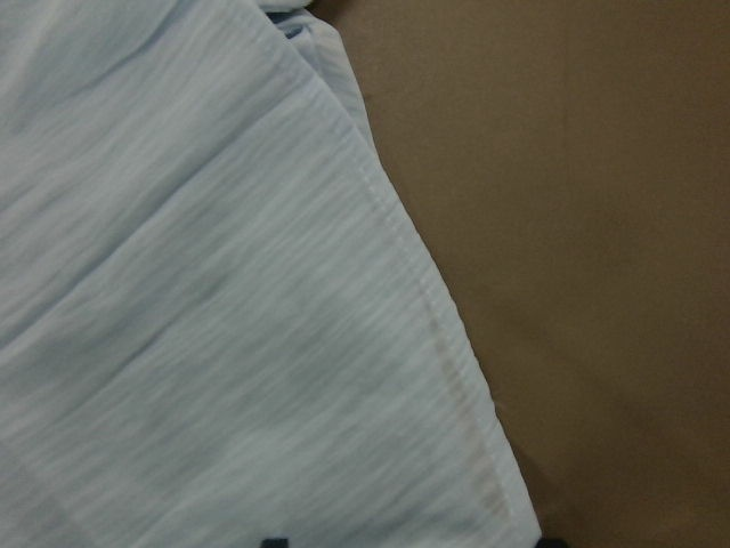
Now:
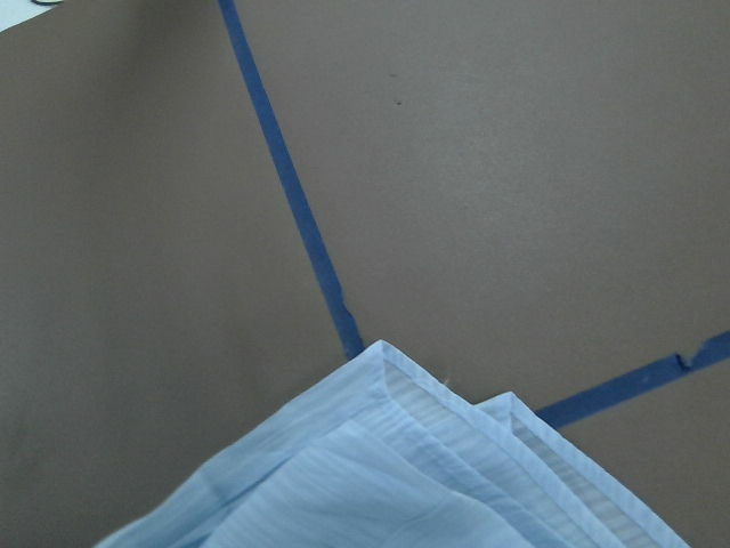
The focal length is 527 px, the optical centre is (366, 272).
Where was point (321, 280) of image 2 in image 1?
out of view
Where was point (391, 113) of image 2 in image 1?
out of view
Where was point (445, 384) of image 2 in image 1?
out of view
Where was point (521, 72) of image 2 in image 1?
out of view
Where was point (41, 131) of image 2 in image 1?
out of view
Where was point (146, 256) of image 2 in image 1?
out of view
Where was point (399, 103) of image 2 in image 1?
out of view
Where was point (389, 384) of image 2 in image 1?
out of view
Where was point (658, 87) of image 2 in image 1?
out of view
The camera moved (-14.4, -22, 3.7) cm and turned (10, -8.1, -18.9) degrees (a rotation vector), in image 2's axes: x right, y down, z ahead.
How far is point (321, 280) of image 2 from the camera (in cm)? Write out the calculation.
Match in image 1: out of view, so can't triangulate
Depth by eye: about 26.6 cm
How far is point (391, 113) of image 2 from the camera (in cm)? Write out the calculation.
Match in image 1: out of view, so can't triangulate
Depth by eye: about 29.8 cm
